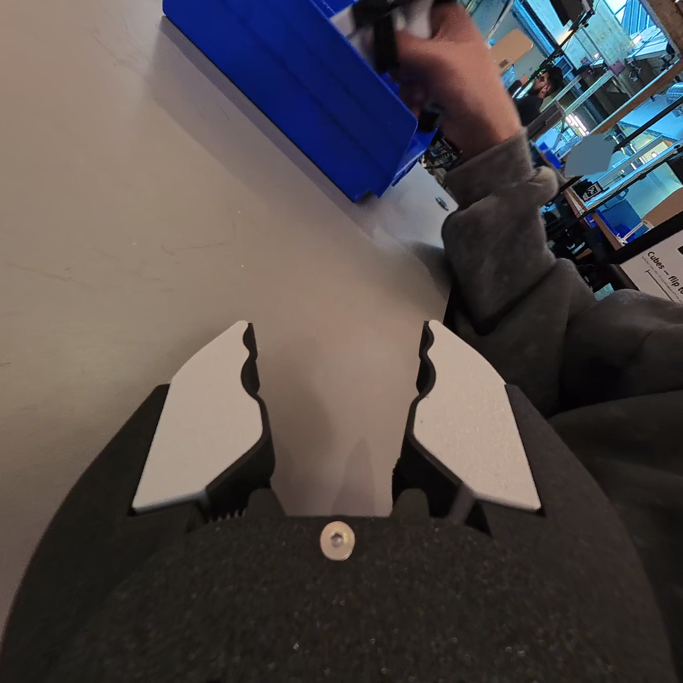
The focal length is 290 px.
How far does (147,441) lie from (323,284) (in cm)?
18.7

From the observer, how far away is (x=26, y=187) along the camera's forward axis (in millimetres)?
146

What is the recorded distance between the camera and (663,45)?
419.6 cm

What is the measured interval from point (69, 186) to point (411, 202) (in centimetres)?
41.0

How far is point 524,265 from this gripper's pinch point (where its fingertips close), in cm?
27.7

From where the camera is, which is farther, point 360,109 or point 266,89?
point 266,89

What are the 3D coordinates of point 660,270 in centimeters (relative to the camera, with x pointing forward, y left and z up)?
(48.0, -53.5, 11.9)

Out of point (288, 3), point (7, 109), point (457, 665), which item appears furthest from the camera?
point (288, 3)

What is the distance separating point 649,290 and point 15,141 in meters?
0.778

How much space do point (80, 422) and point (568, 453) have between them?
6.60 inches

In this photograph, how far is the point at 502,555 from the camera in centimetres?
4.7

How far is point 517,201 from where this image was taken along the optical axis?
29.0cm

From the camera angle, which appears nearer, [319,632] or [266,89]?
[319,632]

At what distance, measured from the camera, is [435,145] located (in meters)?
2.487

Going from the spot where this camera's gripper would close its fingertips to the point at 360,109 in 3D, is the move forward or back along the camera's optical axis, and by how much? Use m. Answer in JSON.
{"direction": "forward", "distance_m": 0.125}

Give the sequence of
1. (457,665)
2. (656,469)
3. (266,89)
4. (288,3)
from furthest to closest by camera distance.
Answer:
(266,89)
(288,3)
(656,469)
(457,665)

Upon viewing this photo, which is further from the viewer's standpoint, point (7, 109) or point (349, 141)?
point (349, 141)

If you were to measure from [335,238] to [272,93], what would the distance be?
165mm

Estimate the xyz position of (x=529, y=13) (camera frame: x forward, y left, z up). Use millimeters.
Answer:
(4278, -2807, 4894)

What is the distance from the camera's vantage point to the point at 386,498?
181mm

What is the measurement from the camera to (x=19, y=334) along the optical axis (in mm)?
119

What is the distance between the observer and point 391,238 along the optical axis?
350mm

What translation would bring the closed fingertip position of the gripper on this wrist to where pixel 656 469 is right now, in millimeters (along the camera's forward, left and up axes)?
(75, -241, -107)

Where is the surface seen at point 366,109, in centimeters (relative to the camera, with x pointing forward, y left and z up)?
(26.6, -2.4, 21.6)

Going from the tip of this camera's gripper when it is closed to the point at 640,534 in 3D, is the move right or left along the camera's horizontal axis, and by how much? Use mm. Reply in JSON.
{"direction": "right", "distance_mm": 214}

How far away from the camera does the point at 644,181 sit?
3.312 m

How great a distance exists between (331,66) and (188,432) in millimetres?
327
